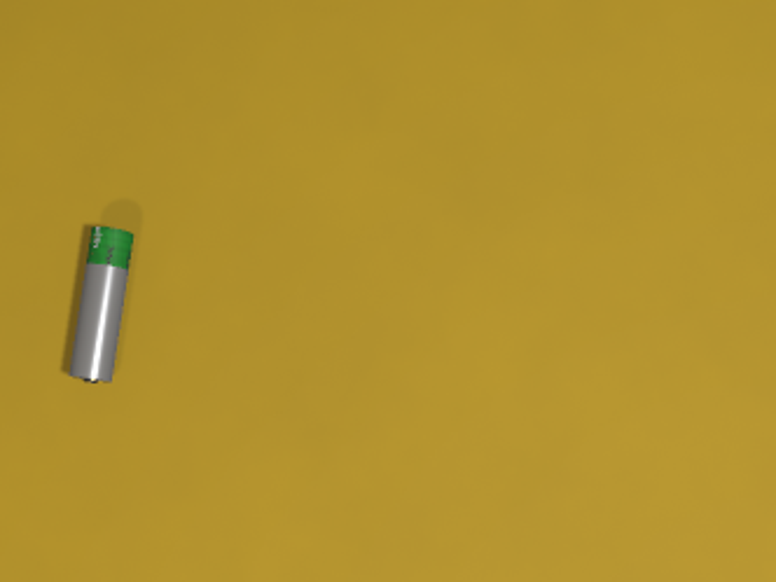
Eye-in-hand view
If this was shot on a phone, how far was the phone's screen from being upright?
~82 deg
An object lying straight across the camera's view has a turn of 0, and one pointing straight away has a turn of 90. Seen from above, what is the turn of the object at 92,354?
~82 deg
